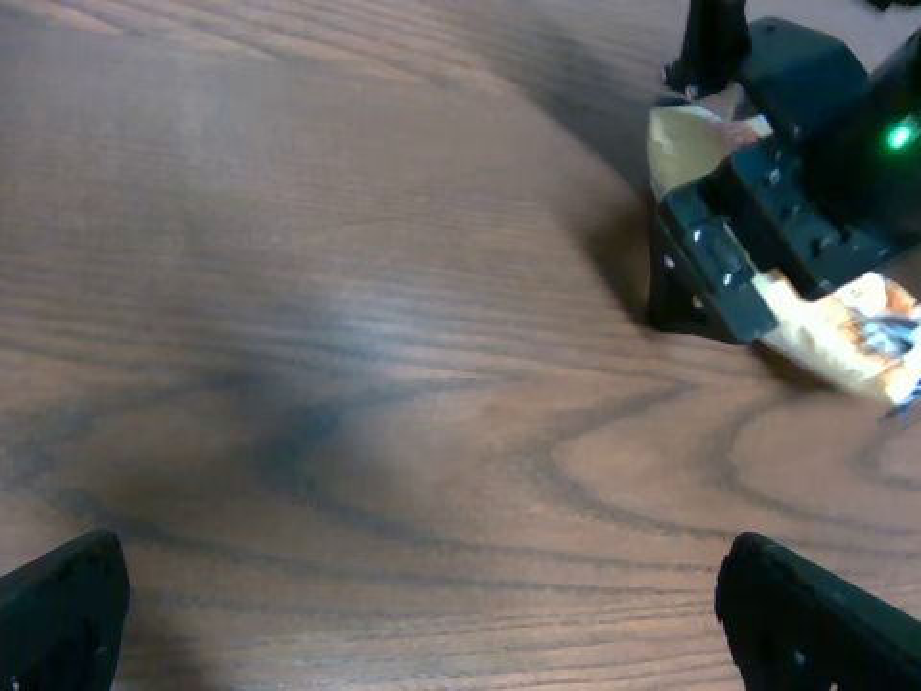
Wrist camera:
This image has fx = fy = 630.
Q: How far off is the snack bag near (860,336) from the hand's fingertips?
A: Approximately 293 millimetres.
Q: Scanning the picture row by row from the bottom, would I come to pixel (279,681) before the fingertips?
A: Yes.
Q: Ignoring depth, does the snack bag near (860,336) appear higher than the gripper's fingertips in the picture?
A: Yes.
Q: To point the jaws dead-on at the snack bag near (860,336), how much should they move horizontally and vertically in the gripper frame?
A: Right 211 millimetres, down 53 millimetres.
